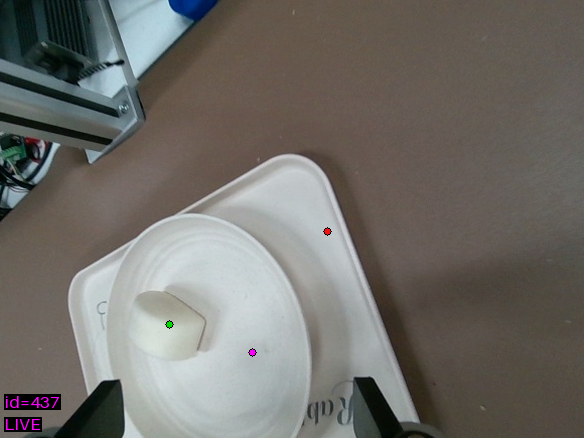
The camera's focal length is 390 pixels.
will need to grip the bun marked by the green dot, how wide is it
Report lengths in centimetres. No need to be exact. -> 5
